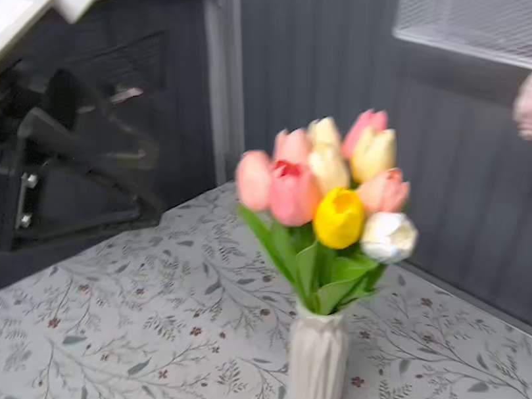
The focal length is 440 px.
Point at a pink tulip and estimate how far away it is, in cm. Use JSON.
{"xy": [295, 193], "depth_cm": 29.8}
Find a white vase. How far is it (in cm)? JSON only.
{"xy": [317, 335], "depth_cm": 41.9}
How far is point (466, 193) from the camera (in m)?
0.654
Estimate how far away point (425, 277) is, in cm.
74.5
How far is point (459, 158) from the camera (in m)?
0.641
